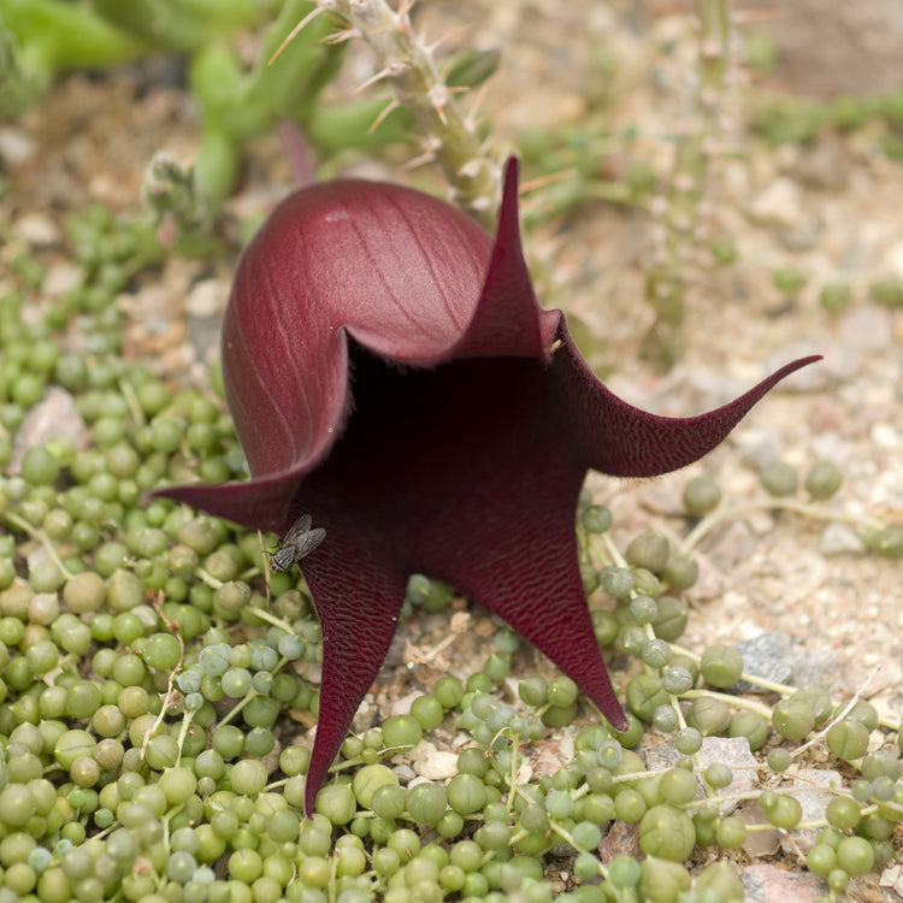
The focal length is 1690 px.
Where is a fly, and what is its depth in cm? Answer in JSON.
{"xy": [296, 544], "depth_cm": 23.4}
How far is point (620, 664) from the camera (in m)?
0.260
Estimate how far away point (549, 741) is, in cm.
25.0
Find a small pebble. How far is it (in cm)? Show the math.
Position in the image: (809, 806)
Endpoints: (794, 855), (822, 768)
Size in pixels = √((822 − 794)² + (855 − 768)²) = 91 px
Actual size ≈ 1.3 cm
Depth = focal length × actual size / size in pixels = 1690 × 1.3 / 91 = 24.1 cm
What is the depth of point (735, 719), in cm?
24.3
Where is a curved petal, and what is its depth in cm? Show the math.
Position in the image: (348, 636)
Endpoints: (310, 816), (350, 523)
Size in pixels = √((350 − 310)² + (816 − 523)²) = 296 px
Actual size ≈ 4.2 cm
Depth = focal length × actual size / size in pixels = 1690 × 4.2 / 296 = 24.0 cm
